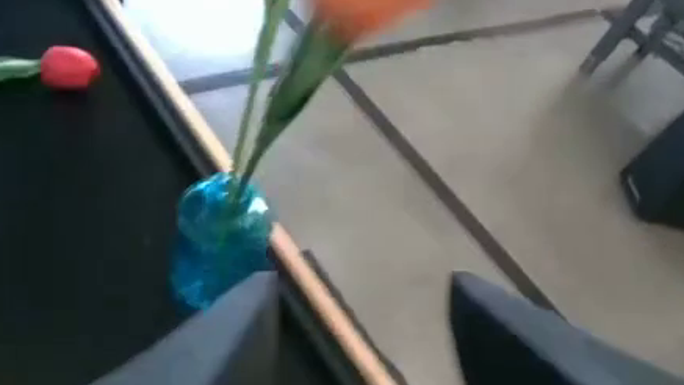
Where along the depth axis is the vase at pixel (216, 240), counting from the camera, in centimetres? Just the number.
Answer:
31.8
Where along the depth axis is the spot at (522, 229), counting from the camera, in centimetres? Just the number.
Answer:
176.3
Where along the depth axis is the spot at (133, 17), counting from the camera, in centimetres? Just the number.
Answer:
185.8
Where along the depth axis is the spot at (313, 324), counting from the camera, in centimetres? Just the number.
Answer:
36.8
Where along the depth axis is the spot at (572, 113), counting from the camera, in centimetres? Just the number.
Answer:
231.7
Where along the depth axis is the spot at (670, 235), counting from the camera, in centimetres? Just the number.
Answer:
198.7
